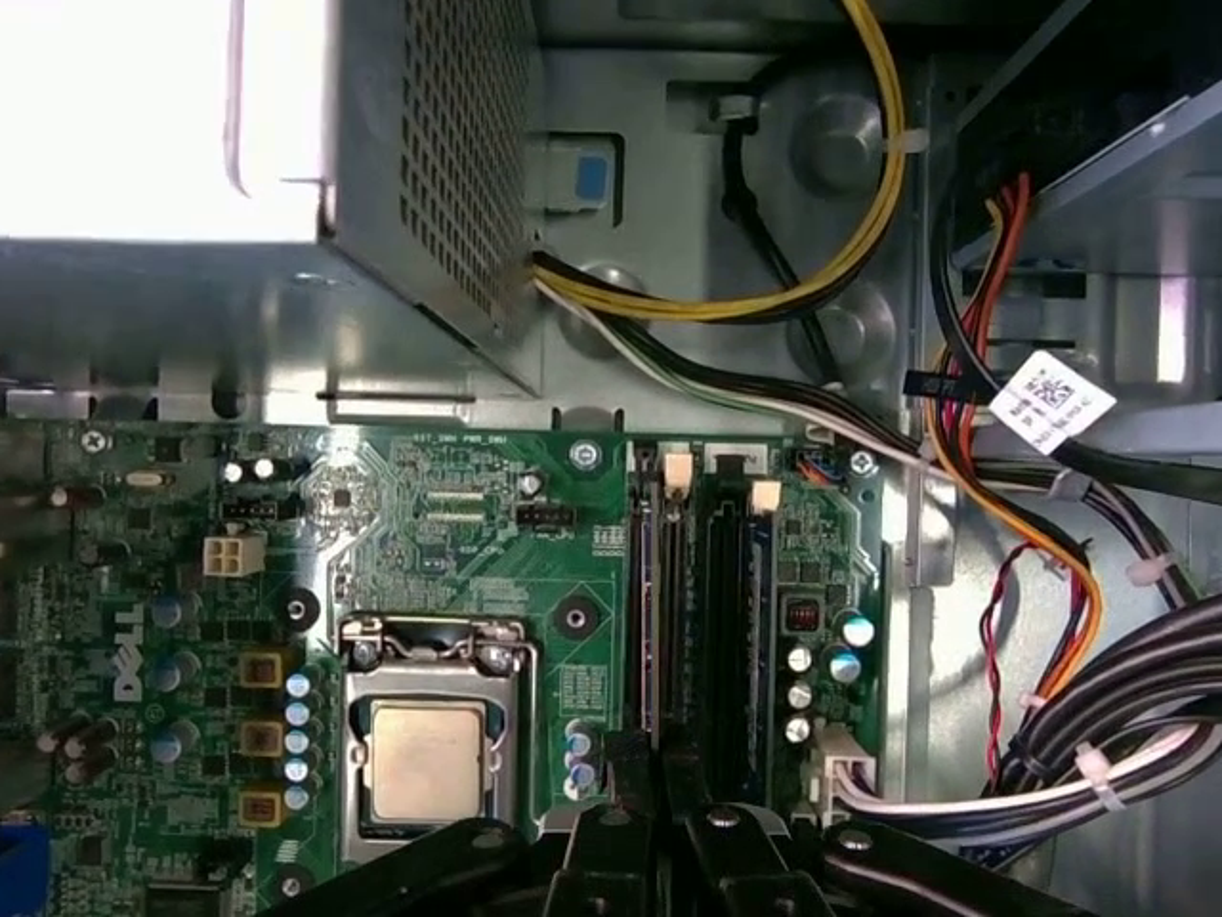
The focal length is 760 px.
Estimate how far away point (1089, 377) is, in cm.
20.4
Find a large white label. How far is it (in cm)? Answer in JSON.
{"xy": [1045, 402], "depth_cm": 12.1}
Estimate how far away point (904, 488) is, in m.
0.204
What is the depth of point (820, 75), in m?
0.207
